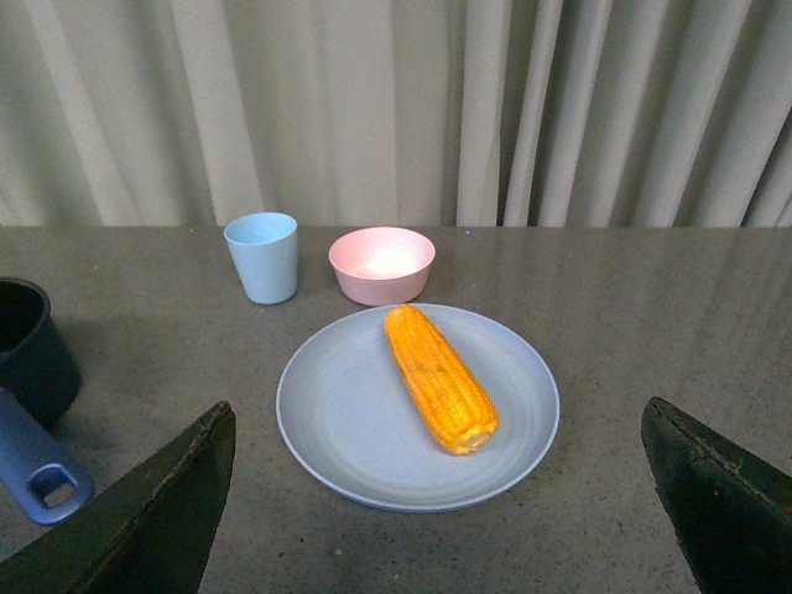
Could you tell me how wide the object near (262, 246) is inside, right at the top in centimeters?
7.1
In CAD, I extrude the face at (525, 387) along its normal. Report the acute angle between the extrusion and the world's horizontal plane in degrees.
60
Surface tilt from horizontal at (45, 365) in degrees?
87
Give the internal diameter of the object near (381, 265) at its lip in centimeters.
11.3
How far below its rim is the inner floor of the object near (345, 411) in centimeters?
2.4
